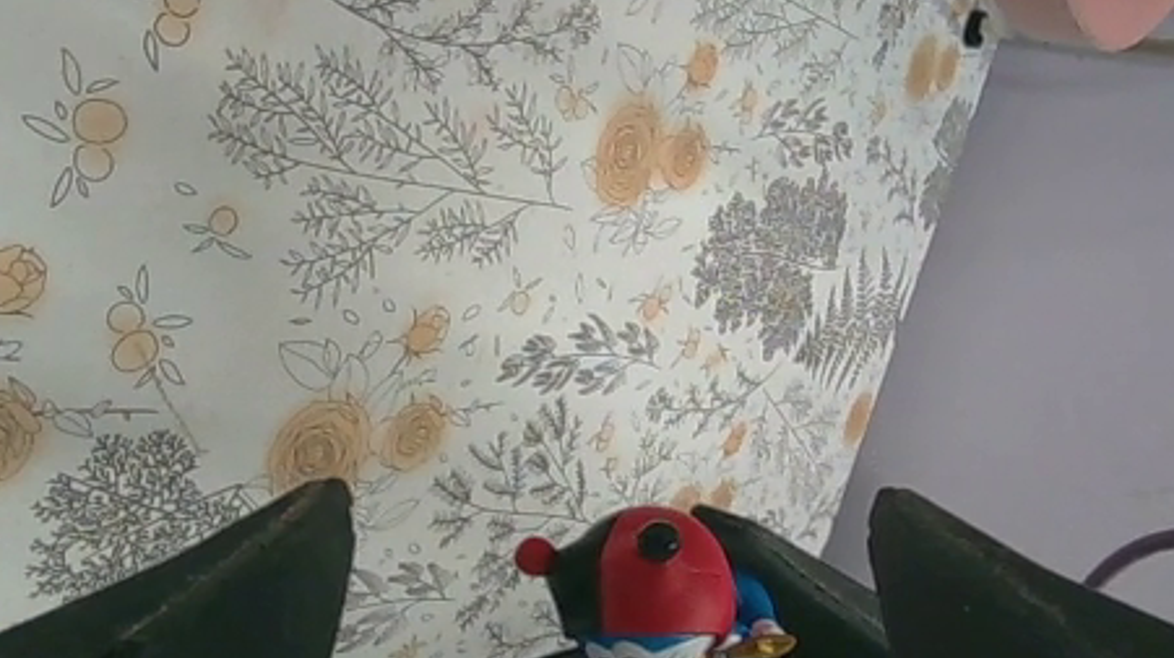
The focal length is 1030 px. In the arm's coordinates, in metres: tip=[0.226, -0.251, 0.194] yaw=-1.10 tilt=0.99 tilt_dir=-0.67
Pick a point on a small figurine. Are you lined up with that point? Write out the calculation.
Small figurine: pixel (652, 599)
Spot straight below the gripper: (14, 242)
Offset right in the picture ≈ 0.003 m
Offset up in the picture ≈ -0.017 m
Picture right, in the arm's axes = (cos(yaw), sin(yaw)) = (cos(-1.10), sin(-1.10)) = (0.454, -0.891)
Picture up, in the arm's axes = (-sin(yaw), cos(yaw)) = (0.891, 0.454)
Move = offset right × picture right + offset up × picture up = 0.003 × (0.454, -0.891) + (-0.017) × (0.891, 0.454) = (-0.014, -0.010) m
Goal = tip + move = (0.226, -0.251) + (-0.014, -0.010) = (0.212, -0.261) m
Distance to move = √((-0.014)² + (-0.010)²) = 0.017 m
Lined up (within 0.02 m)? 0.017 < 0.02, so yes
